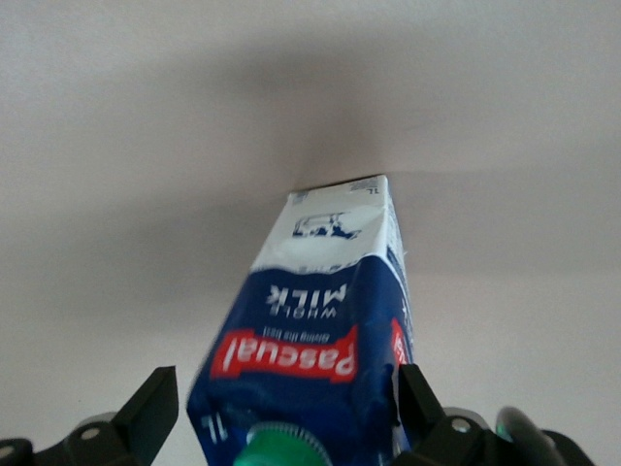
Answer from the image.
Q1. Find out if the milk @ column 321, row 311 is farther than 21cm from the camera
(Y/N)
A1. N

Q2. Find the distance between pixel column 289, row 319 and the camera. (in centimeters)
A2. Its depth is about 15.5cm.

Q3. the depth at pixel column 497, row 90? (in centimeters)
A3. Roughly 23.0cm.

